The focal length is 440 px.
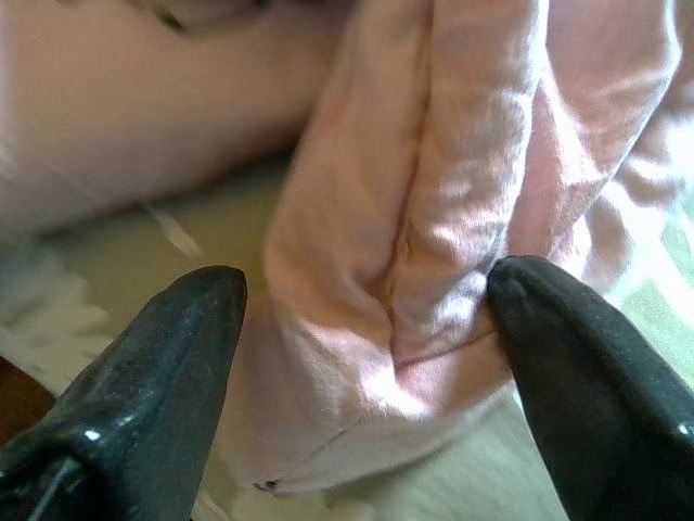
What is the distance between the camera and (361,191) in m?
0.08

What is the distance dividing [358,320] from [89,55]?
0.09 metres

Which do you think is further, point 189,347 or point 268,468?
point 268,468

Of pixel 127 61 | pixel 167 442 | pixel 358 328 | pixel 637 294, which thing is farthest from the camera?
pixel 637 294

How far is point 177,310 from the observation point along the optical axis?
7.4cm

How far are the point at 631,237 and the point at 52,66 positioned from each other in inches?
6.14

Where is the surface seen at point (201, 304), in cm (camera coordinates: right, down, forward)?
(-2.5, 0.8, 7.8)

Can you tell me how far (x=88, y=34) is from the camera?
0.11m

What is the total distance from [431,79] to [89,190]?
101 millimetres

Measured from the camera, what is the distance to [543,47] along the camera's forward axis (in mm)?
70

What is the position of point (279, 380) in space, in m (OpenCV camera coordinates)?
(-0.014, 0.027, 0.096)

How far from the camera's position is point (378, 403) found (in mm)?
86

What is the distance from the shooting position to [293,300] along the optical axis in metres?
0.09

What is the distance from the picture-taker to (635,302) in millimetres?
133

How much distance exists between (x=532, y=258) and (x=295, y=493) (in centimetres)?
10.1

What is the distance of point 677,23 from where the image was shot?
0.286ft

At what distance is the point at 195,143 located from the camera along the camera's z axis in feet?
0.38

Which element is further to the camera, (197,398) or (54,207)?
(54,207)

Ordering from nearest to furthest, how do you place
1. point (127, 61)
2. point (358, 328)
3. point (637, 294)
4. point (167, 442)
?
1. point (167, 442)
2. point (358, 328)
3. point (127, 61)
4. point (637, 294)

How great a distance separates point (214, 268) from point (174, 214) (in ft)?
0.14

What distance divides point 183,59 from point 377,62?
5.8cm

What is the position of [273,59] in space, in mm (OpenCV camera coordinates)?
(-17, -50, 107)

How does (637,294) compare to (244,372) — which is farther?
(637,294)
